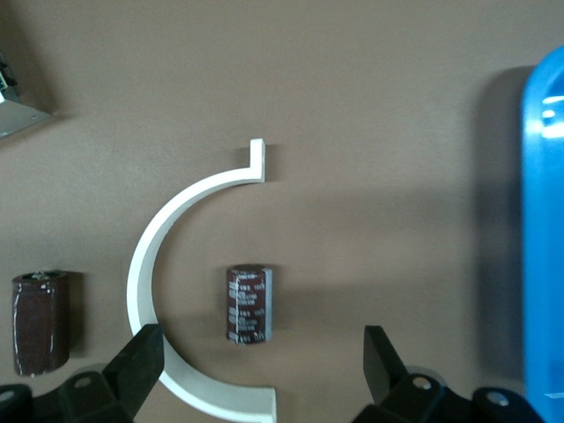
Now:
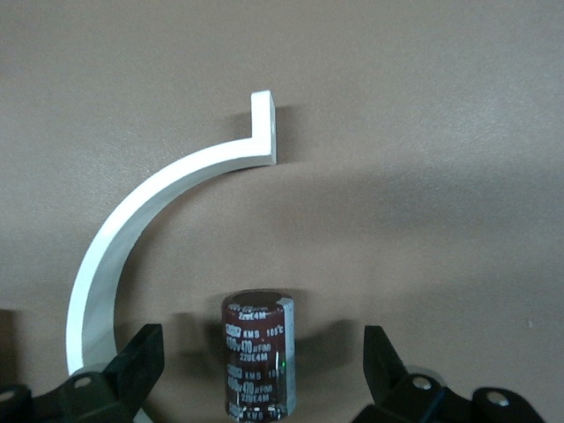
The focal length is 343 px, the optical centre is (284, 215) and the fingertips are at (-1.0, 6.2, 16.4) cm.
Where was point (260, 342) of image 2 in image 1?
[250, 293]
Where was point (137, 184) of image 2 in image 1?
[171, 192]
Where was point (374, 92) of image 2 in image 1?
[330, 138]
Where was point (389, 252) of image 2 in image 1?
[337, 243]
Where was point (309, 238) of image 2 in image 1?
[284, 231]
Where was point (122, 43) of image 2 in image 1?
[166, 97]
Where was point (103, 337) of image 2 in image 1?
[146, 295]
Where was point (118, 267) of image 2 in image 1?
[157, 246]
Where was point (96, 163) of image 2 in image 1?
[144, 176]
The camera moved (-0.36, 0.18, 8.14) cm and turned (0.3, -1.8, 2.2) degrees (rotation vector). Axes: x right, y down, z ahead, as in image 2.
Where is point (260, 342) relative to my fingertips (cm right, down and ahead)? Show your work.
Same point in image 1: (250, 293)
Lens distortion: small
Without the rotation = (250, 293) rotated by (-0.3, 1.8, -2.2) degrees = (264, 296)
Parallax in y = 296 - 342 = -46 px
Pixels from centre = 296 - 215 = 81 px
Depth = (focal length * move down - pixels from centre * move ahead) / parallax = (343 * 0.18 - 81 * 8.14) / (-46) = (61.74 - 659.34) / (-46) = -597.6 / (-46) = 13.0 cm
Right of the camera = (x - centre x) * depth / focal length = (260 - 284) * 13.0 / 343 = -0.9 cm
Down from the camera = (y - centre y) * depth / focal length = (342 - 215) * 13.0 / 343 = 4.8 cm
Offset = (right, down, depth) - fingertips = (-0.9, 4.8, 13.0) - (-1.0, 6.2, 16.4) = (0.1, -1.4, -3.4) cm
Between the fingers? maybe
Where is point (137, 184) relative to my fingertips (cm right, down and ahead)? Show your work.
Same point in image 1: (171, 192)
Lens distortion: small
Without the rotation = (171, 192) rotated by (-0.3, 1.8, -2.2) degrees = (182, 198)
Parallax in x = 182 - 137 = 45 px
Pixels from centre = 182 - 284 = -102 px
Depth = (focal length * move right - pixels from centre * move ahead) / parallax = (343 * (-0.36) - (-102) * 8.14) / 45 = (-123.48 - (-830.28)) / 45 = 706.8 / 45 = 15.7 cm
Right of the camera = (x - centre x) * depth / focal length = (137 - 284) * 15.7 / 343 = -6.7 cm
Down from the camera = (y - centre y) * depth / focal length = (184 - 215) * 15.7 / 343 = -1.4 cm
Offset = (right, down, depth) - fingertips = (-6.7, -1.4, 15.7) - (-1.0, 6.2, 16.4) = (-5.7, -7.6, -0.7) cm
Between the fingers? no
